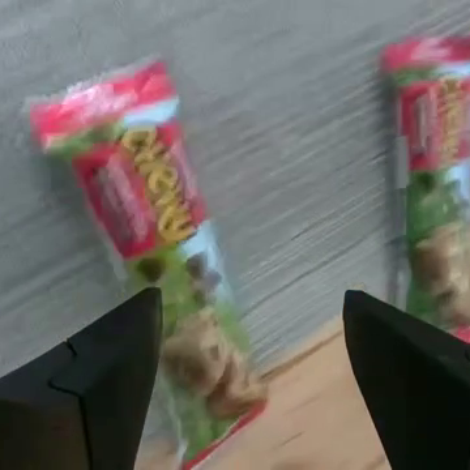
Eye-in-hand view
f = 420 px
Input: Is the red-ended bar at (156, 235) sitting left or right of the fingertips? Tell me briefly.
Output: Left, judging by the image.
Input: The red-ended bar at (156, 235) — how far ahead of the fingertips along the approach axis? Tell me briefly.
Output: 0.6 cm ahead.
